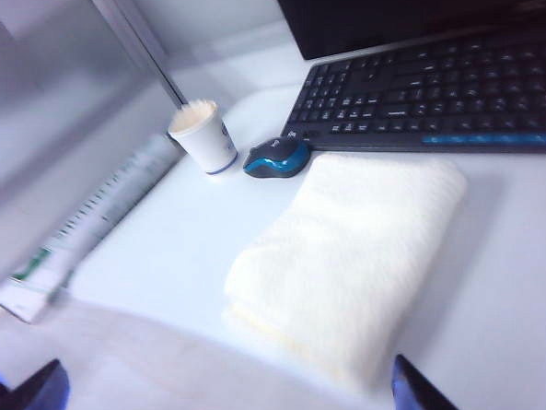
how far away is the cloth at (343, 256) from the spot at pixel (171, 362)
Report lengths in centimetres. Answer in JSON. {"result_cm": 24.0}
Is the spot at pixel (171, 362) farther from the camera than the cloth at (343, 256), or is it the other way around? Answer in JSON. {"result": "spot at pixel (171, 362)"}
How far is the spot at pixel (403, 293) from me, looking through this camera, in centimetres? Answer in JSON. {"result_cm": 31.2}
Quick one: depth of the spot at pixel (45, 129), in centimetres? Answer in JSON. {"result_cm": 73.2}
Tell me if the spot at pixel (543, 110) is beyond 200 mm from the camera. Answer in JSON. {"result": true}
